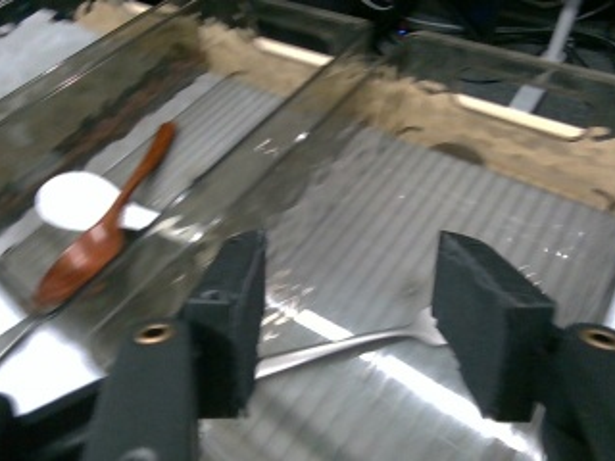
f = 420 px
Need the farther of the shiny fork @ column 335, row 350 and the surface at column 410, row 162 from the camera. Answer: the surface at column 410, row 162
Depth of the surface at column 504, row 68 from the viewer? (Unit: cm) Answer: 25.5 cm
Measure how far the shiny fork @ column 335, row 350 and the surface at column 504, row 68 are from each other. (Unit: cm) Answer: 19.8 cm
Compute the norm of the vector from the surface at column 368, row 429 to the surface at column 327, row 271. (Unit: cm) Answer: 9.0 cm
Say which is nearer to the lens: the surface at column 368, row 429 or the surface at column 24, row 168. Answer: the surface at column 368, row 429
Looking at this photo, what's the depth of the surface at column 327, row 271? (Unit: cm) Answer: 25.3 cm
I'm trying to tell which is farther from the camera, the surface at column 469, row 137 or the surface at column 10, row 66. Answer: the surface at column 10, row 66
